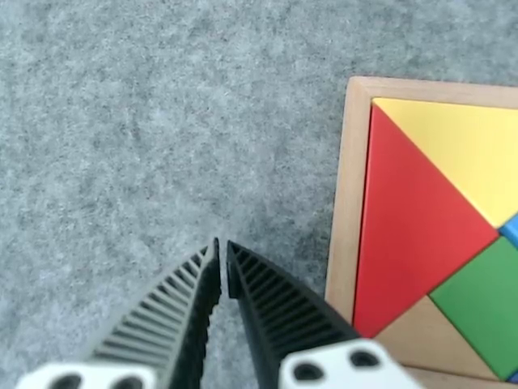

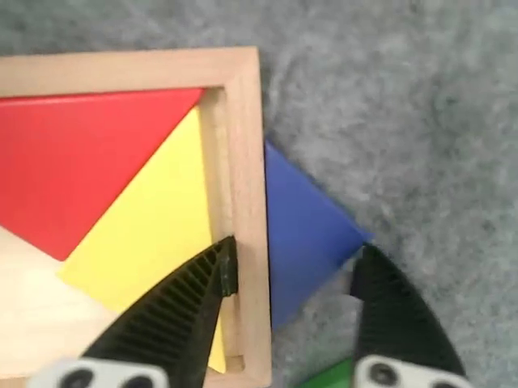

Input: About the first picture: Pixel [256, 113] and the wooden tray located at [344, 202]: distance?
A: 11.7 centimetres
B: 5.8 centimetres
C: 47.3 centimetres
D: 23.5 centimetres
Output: B
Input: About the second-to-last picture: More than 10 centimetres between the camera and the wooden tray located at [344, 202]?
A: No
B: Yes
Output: B
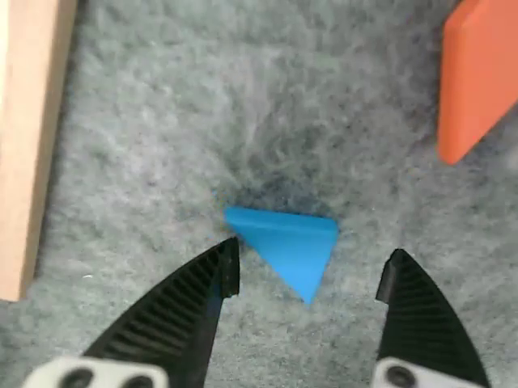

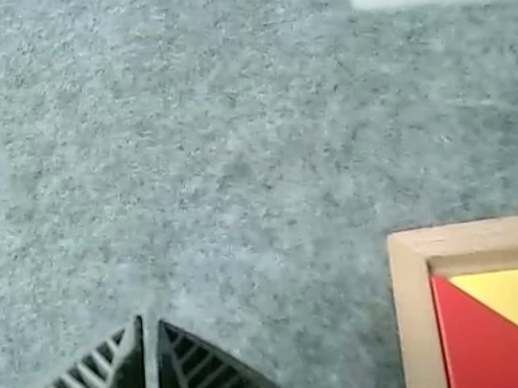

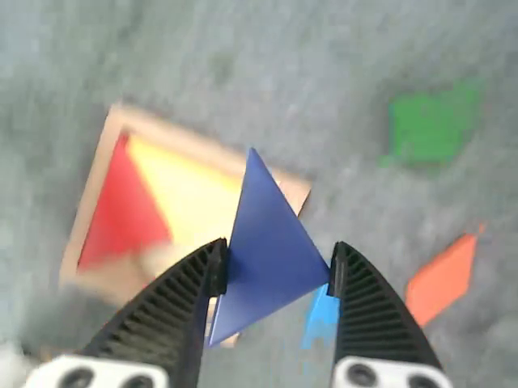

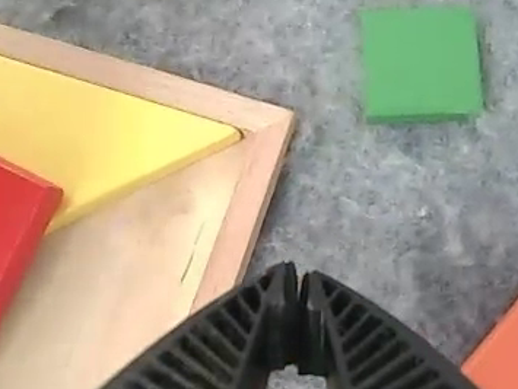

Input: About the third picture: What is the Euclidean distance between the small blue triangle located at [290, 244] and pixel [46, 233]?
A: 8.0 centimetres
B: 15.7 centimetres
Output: A
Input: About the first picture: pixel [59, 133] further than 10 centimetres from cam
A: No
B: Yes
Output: B
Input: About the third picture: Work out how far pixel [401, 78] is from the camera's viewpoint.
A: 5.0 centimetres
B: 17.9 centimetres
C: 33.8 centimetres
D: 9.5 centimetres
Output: D
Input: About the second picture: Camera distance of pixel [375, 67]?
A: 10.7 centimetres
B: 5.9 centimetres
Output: A
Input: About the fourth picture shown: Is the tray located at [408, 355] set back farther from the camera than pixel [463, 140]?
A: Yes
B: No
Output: B
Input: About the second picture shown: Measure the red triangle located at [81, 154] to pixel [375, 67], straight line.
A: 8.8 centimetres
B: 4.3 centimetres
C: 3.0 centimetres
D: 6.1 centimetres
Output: A
